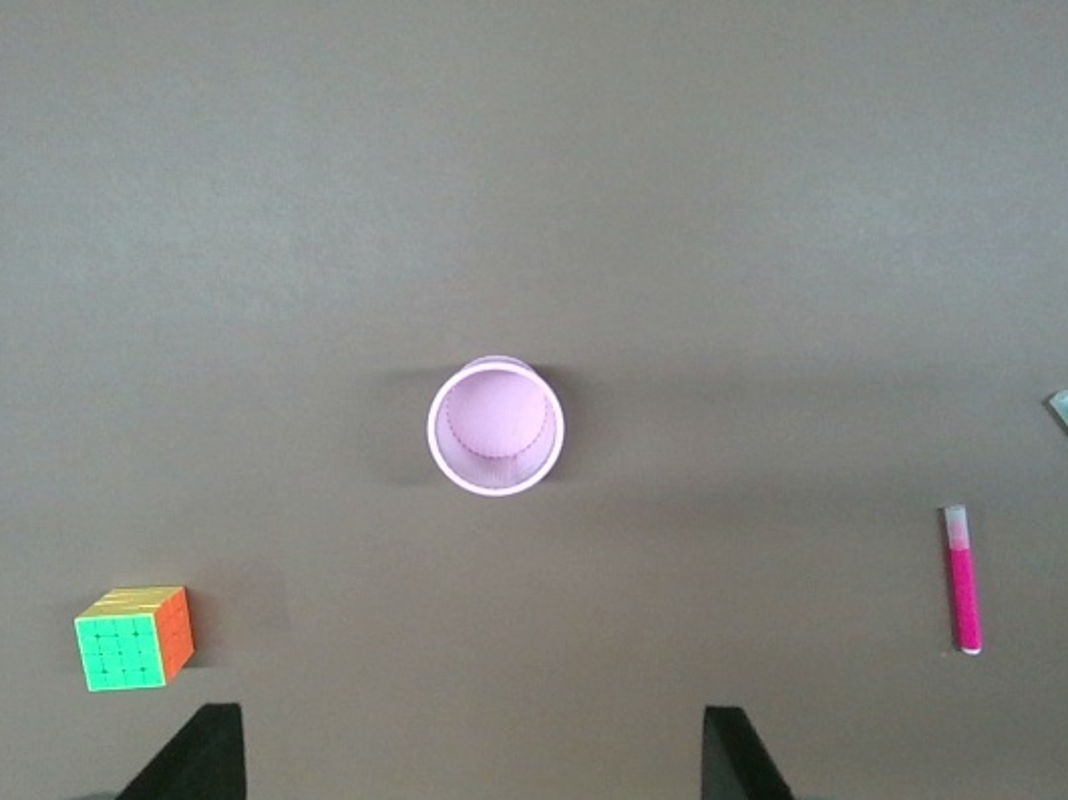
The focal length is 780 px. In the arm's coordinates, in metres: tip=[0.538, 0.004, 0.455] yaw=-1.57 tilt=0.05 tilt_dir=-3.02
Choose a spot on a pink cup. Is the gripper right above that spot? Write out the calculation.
Pink cup: pixel (495, 427)
Where the gripper would land: (506, 468)
Gap right in the picture: about -0.008 m
Gap up in the picture: about 0.027 m
Picture right, in the arm's axes = (cos(yaw), sin(yaw)) = (cos(-1.57), sin(-1.57)) = (0.001, -1.000)
Picture up, in the arm's axes = (-sin(yaw), cos(yaw)) = (1.000, 0.001)
Move = gap right * picture right + gap up * picture up = -0.008 * (0.001, -1.000) + 0.027 * (1.000, 0.001) = (0.027, 0.008) m
Goal = tip + move = (0.538, 0.004) + (0.027, 0.008) = (0.565, 0.012) m
Distance to move = sqrt(0.027^2 + 0.008^2) = 0.028 m
Lined up (within 0.02 m)? 0.028 >= 0.02, so no
